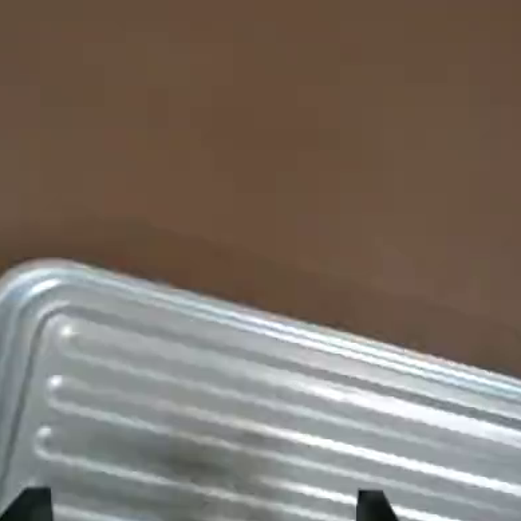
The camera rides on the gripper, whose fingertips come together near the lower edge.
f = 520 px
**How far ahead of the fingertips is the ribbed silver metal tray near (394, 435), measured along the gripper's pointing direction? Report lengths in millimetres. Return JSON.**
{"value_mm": 55}

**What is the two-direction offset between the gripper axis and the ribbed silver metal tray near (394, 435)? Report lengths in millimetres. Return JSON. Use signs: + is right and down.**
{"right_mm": 71, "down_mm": -1}

